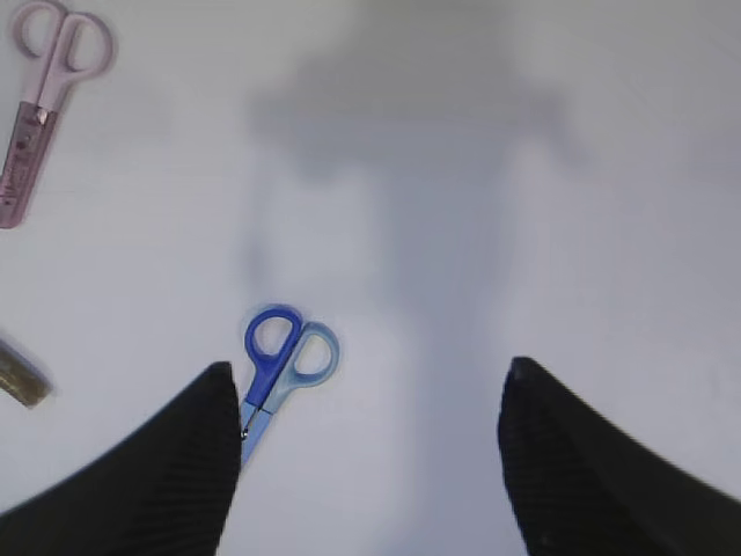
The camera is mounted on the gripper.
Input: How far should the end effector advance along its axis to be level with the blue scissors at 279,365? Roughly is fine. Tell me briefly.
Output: 0.16m in the pointing direction.
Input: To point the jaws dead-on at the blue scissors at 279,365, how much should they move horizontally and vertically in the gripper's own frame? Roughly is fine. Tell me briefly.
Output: It's 0.05m left and 0.11m down.
